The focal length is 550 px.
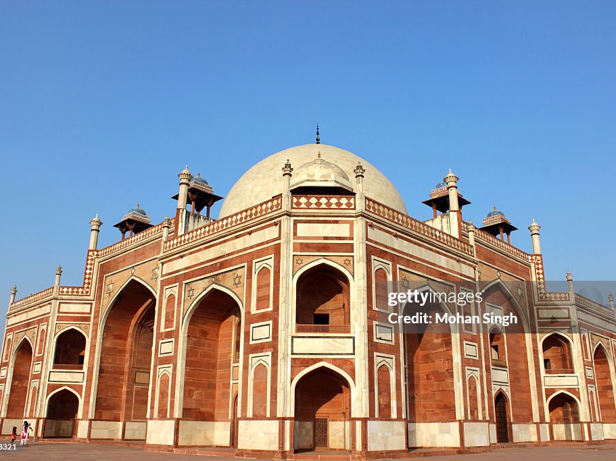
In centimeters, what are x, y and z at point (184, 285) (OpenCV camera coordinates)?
(-452, 204, 2018)

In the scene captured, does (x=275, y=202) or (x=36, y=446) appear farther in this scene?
(x=36, y=446)

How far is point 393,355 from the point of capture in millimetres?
16645

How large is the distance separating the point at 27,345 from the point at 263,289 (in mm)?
20094

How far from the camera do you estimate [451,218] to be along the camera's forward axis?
22943 mm

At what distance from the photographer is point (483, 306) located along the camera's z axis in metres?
23.1

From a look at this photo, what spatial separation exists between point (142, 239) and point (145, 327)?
4605 millimetres

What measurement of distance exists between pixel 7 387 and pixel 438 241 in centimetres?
2460

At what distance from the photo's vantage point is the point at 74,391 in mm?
25735

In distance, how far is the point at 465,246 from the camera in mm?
21957

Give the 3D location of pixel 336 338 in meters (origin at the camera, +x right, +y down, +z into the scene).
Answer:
(0.82, 3.12, 15.83)

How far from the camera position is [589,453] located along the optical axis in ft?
55.9

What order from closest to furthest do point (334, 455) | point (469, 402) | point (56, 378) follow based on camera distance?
1. point (334, 455)
2. point (469, 402)
3. point (56, 378)

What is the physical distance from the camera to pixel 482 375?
2035 cm

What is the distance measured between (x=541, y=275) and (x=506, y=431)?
8612 mm

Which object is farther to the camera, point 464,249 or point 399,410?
point 464,249

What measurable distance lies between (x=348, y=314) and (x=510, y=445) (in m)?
10.0

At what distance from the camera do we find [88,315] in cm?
2722

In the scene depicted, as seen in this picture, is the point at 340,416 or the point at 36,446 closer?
the point at 340,416

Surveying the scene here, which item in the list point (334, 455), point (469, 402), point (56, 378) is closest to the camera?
point (334, 455)

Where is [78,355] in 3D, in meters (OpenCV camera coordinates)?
(-11.91, 6.48, 28.49)

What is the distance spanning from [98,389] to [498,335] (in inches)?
718

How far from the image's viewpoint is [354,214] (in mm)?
17088
